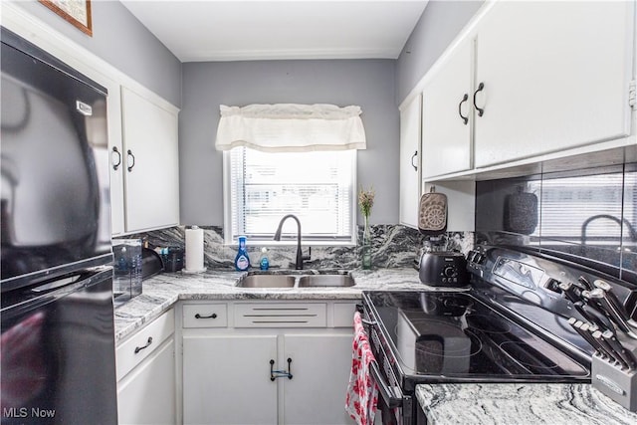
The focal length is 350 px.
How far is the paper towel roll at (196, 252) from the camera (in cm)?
239.6
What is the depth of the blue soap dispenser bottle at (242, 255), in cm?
249.2
